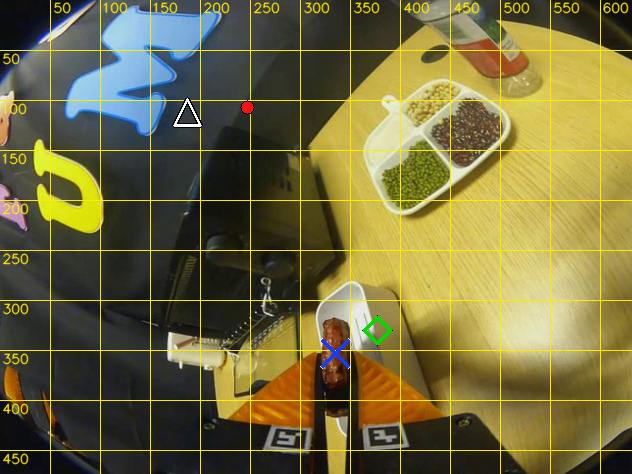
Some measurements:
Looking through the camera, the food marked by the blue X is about 10.4cm away.
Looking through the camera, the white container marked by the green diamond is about 17.6cm away.
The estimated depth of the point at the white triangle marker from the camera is 43.3cm.
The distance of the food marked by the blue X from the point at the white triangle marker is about 55.7cm.
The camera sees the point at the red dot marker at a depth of 44.3cm.
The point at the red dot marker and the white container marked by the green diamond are 49.1cm apart.
